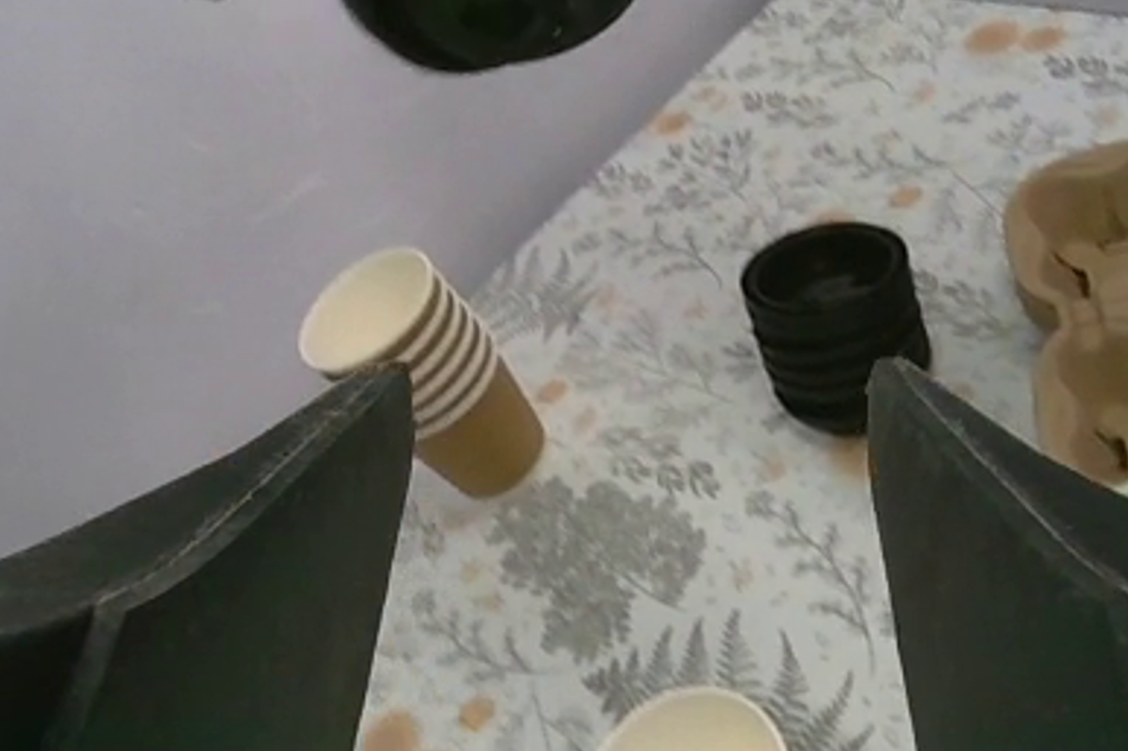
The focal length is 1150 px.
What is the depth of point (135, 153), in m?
0.748
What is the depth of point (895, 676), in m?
0.519
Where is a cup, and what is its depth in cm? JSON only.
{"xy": [390, 305], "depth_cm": 63.2}
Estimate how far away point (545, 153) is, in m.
0.946
